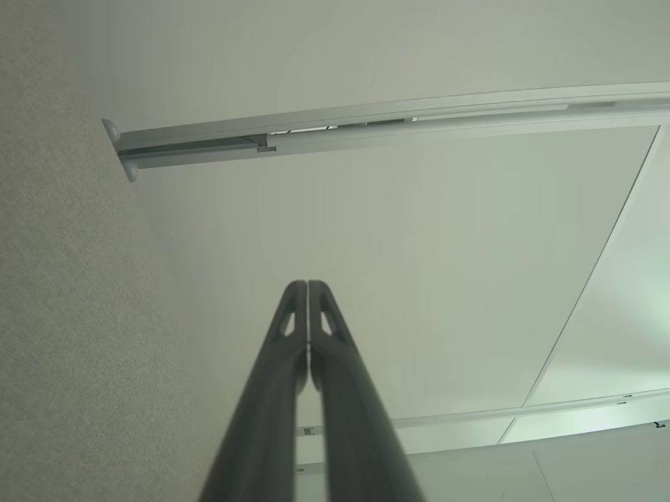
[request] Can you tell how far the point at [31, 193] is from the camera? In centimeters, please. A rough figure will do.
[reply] 20
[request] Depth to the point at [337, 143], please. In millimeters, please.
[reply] 629
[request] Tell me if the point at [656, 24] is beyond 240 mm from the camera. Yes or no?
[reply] yes
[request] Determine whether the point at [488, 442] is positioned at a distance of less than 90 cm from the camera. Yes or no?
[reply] no
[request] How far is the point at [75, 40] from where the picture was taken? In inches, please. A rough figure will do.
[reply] 18
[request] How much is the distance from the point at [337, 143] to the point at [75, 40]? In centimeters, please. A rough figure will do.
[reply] 43
